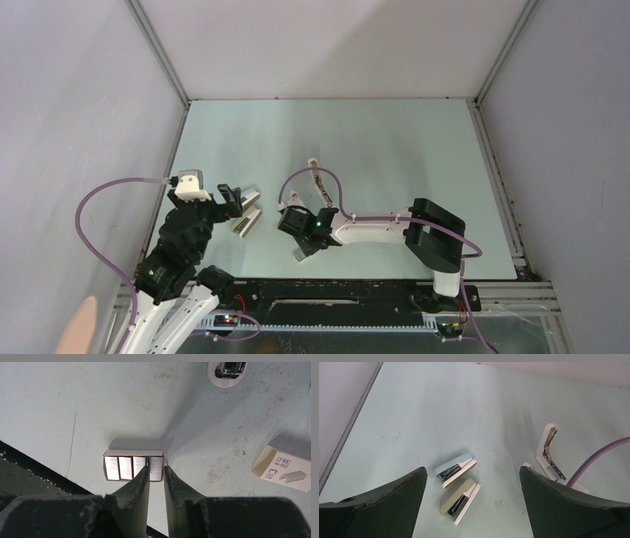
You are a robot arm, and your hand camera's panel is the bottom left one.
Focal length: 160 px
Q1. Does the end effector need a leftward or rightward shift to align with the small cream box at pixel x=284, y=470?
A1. Right

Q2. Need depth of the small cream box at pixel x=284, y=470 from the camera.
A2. 14.4 centimetres

